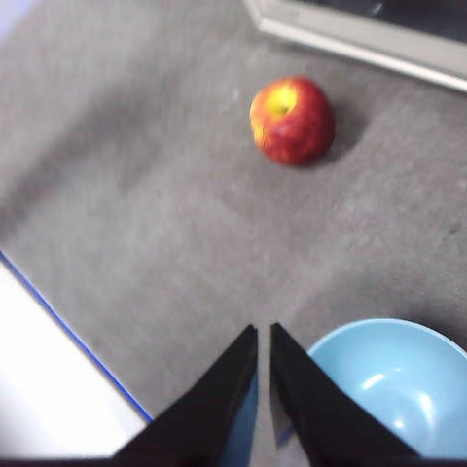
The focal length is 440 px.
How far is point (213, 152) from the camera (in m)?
0.45
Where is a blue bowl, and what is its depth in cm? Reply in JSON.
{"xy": [408, 375], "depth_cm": 29.7}
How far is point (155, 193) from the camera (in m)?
0.45
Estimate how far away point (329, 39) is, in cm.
41.1
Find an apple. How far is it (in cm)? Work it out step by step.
Pixel: (291, 114)
Endpoints: (270, 83), (313, 160)
Apparent span = √((313 - 270)² + (160 - 83)²) = 88 px
Real span ≈ 7.4 cm
Depth = focal length × real span / apparent span = 440 × 7.4 / 88 = 37.0 cm
